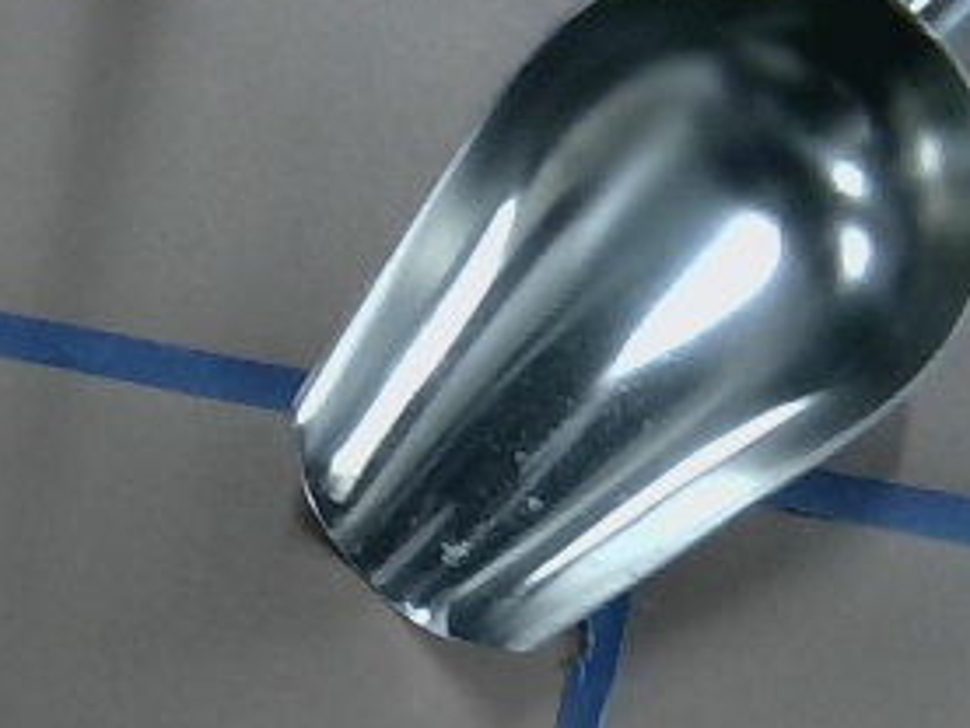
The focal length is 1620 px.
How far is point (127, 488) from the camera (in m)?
0.353
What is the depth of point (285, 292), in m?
0.353
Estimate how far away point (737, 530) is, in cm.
34.1
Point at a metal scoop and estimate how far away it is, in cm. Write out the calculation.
Location: (698, 243)
Endpoints: (588, 8), (969, 294)
Span in the image = √((969 - 588)² + (294 - 8)²) = 476 px
Actual span ≈ 9.0 cm
Distance from the camera = focal length · actual span / span in the image = 1620 · 9.0 / 476 = 30.6 cm
